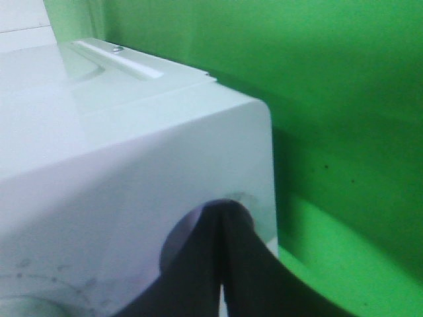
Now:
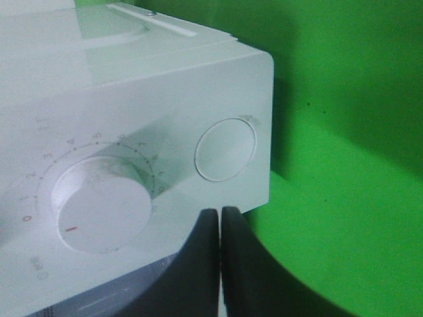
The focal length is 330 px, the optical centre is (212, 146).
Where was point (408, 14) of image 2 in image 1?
out of view
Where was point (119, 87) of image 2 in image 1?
[7, 187]
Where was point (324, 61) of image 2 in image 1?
[346, 106]
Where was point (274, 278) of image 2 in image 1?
on the gripper
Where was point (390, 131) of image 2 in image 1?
out of view
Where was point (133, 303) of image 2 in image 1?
on the gripper
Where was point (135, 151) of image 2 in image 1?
[55, 279]
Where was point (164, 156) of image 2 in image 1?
[107, 277]
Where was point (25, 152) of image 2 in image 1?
out of view
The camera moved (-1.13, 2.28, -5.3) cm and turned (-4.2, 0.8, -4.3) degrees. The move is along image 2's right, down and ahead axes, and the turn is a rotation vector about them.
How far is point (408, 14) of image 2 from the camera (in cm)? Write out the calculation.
Same point in image 1: out of view, so can't triangulate
Depth by eye ≈ 11.2 cm
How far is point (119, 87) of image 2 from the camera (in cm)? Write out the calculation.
Same point in image 1: (7, 187)
Lens distortion: small
Corrected for the turn = (7, 187) rotated by (4.2, -0.8, 4.3) degrees = (0, 147)
Disparity in x = 0 - 119 = -119 px
Pixels from centre = 0 - 212 = -212 px
Depth = (focal length × move right - pixels from centre × move ahead) / disparity = (330 × (-1.13) - (-212) × (-5.3)) / (-119) = (-372.9 - 1123.6) / (-119) = -1496.5 / (-119) = 12.6 cm
